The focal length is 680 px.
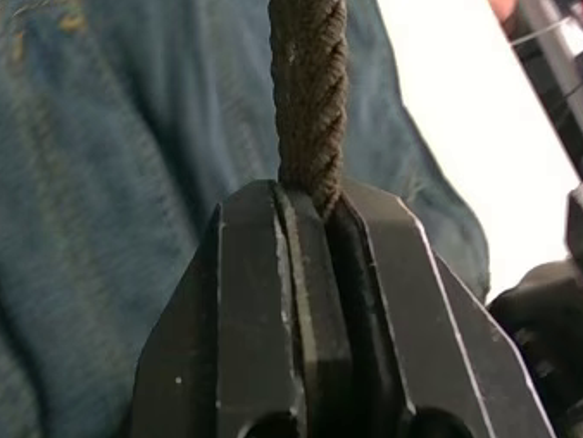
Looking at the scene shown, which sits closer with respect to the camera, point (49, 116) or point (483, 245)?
point (49, 116)

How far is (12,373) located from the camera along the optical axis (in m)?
0.162

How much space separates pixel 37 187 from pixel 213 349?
14.0 centimetres

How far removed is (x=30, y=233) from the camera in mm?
179

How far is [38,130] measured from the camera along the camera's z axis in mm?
192

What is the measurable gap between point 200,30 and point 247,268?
214mm

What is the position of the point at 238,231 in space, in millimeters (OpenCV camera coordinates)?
(-6, 1, 73)

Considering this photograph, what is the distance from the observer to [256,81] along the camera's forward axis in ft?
0.980

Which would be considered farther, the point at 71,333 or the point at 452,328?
the point at 71,333

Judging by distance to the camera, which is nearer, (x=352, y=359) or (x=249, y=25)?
(x=352, y=359)

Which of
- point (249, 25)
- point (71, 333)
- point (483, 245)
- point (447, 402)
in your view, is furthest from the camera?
point (483, 245)

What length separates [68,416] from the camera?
0.168m

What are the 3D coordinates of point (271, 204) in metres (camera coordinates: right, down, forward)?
(-0.002, -0.002, 0.078)

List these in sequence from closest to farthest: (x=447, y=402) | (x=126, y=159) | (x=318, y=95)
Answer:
1. (x=447, y=402)
2. (x=318, y=95)
3. (x=126, y=159)

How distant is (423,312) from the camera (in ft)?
0.214

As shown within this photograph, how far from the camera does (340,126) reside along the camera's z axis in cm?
8.1

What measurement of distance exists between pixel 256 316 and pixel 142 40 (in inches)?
7.90

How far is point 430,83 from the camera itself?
47.6cm

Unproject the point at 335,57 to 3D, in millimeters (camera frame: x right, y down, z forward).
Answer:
(5, -19, 78)

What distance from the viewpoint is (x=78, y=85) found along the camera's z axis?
0.694 ft

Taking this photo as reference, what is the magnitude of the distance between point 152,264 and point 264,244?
0.467 ft

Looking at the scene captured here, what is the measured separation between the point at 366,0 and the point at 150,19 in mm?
207

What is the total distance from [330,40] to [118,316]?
134 mm
